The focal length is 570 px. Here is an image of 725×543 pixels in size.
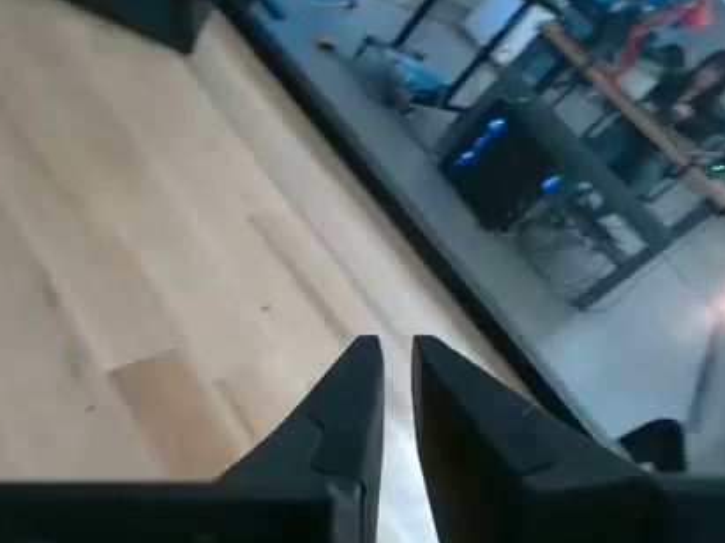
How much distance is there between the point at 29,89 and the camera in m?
0.307

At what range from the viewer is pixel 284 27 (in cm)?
288.2

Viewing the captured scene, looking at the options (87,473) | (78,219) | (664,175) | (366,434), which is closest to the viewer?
(366,434)

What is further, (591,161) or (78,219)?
(591,161)

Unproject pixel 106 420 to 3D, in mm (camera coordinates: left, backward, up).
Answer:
(99, -221, -58)

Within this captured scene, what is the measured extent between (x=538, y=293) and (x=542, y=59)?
1.181 metres

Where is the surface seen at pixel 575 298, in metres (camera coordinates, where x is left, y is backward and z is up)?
(-1.124, -3.038, -0.142)

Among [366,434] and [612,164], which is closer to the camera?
[366,434]

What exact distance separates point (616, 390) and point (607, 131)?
123.7cm

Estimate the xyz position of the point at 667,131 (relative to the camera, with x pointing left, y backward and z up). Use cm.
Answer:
(-141.9, -265.6, 65.4)

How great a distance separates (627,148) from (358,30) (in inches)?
70.54

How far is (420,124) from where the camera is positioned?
3.217m

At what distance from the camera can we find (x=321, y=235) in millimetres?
390

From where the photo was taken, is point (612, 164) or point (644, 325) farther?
point (644, 325)

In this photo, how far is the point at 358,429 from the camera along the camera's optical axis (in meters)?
0.069

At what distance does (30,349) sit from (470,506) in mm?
204

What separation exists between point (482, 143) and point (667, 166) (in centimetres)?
86.3

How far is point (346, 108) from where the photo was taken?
108.01 inches

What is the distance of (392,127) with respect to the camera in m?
2.931

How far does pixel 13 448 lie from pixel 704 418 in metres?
3.405

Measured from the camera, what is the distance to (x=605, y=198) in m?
2.795

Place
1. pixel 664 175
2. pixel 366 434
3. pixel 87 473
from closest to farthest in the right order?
pixel 366 434, pixel 87 473, pixel 664 175

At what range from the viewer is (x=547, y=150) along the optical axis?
272.7 cm
